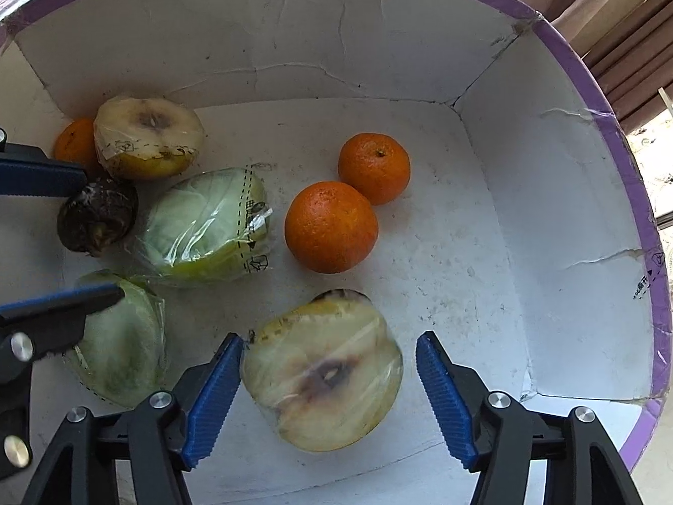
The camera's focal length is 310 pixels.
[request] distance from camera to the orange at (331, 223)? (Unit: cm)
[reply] 13.1 cm
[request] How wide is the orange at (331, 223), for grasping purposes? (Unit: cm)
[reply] 4.1 cm
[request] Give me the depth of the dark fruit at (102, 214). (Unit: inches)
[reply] 4.6 in
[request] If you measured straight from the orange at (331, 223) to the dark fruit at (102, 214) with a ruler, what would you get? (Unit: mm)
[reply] 111 mm
